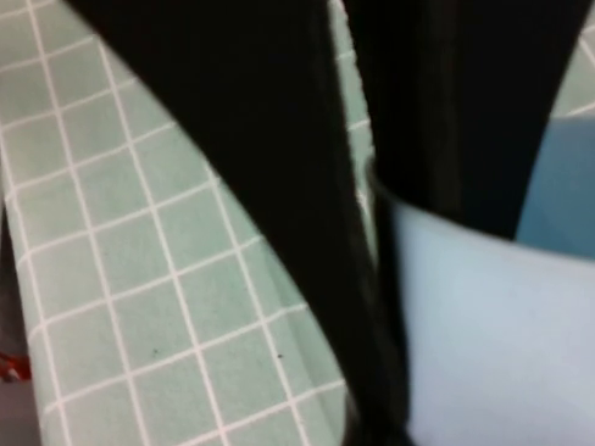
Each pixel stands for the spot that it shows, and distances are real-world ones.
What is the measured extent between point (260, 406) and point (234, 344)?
0.124 ft

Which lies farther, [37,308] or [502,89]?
[37,308]

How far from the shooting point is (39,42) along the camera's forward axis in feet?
1.72

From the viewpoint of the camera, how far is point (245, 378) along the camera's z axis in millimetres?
400

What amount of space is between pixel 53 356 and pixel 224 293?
0.10 m

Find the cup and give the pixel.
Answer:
(540, 350)

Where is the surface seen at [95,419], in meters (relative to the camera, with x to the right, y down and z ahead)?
(-0.110, 0.108, 0.401)

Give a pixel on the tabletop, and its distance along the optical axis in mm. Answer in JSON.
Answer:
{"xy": [161, 301], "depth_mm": 426}

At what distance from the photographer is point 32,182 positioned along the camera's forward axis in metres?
0.47

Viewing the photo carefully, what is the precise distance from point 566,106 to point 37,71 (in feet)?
1.14

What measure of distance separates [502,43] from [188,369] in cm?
36.5

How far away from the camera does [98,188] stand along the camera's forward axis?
464mm

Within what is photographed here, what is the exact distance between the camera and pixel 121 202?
458mm

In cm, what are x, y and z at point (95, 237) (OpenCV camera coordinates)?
(-12.3, 0.9, 45.0)

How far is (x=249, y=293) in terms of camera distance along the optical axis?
0.42m

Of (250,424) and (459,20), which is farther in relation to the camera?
(250,424)

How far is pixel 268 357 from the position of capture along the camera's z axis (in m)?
0.40

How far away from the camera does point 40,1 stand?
1.769ft
